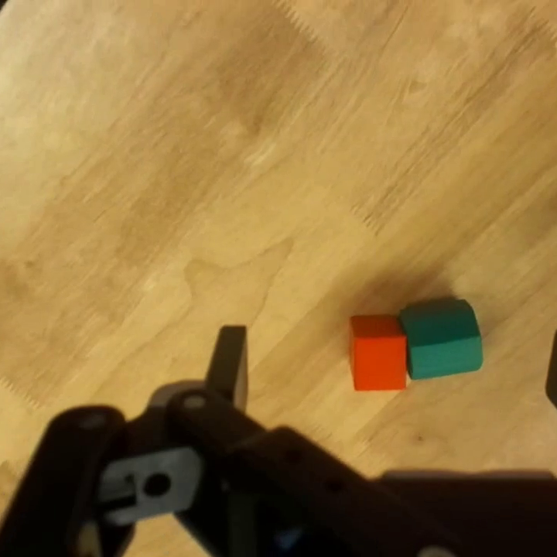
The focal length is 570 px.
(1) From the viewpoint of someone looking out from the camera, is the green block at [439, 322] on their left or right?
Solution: right
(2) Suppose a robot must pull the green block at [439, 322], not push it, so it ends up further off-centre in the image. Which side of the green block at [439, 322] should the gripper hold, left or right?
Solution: right
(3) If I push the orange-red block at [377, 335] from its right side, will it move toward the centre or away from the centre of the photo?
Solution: toward the centre
